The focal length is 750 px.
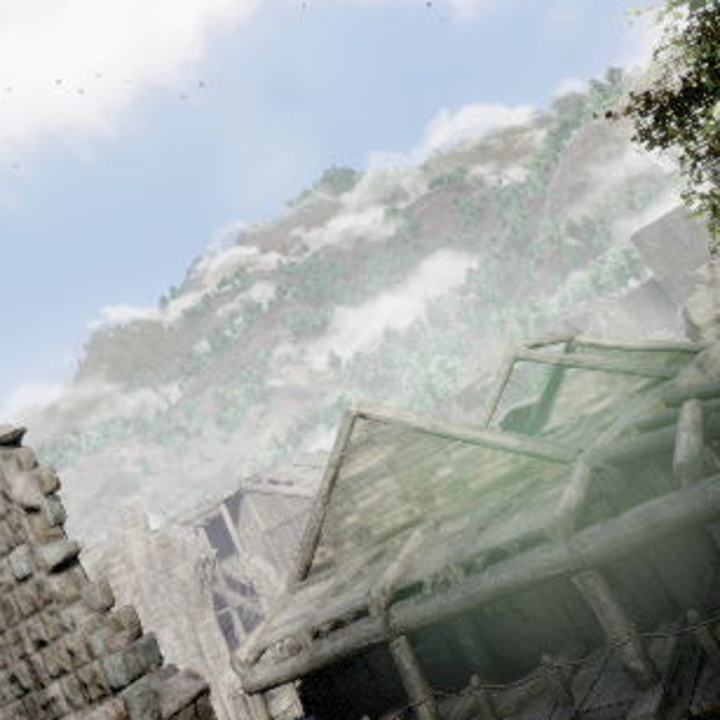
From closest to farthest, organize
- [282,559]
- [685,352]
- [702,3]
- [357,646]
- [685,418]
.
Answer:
1. [702,3]
2. [685,418]
3. [357,646]
4. [685,352]
5. [282,559]

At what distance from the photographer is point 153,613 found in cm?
3475

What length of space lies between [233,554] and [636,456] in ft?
122

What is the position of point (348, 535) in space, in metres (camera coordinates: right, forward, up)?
(-0.32, 19.07, -4.04)

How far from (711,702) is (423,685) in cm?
527

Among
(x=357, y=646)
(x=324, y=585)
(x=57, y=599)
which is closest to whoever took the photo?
(x=57, y=599)

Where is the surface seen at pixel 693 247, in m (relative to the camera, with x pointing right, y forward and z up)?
(31.62, 71.92, 11.11)

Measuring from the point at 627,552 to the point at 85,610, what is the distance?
816 cm

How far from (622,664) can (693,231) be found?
6586 centimetres

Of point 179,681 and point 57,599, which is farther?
point 57,599

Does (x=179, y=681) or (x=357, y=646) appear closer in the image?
(x=179, y=681)

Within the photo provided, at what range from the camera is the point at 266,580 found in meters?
32.5

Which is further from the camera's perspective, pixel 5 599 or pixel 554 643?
pixel 554 643

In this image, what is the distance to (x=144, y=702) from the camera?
847 cm

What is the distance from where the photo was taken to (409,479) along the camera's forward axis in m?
17.8

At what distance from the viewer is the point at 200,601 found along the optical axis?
3399 cm

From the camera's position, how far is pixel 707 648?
39.9ft

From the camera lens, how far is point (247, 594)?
46.1 m

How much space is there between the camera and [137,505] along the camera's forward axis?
118 feet

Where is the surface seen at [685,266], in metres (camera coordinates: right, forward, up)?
(31.11, 72.60, 9.40)

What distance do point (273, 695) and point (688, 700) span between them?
35.1m

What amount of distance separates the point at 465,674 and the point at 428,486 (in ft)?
12.3

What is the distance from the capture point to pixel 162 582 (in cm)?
3492
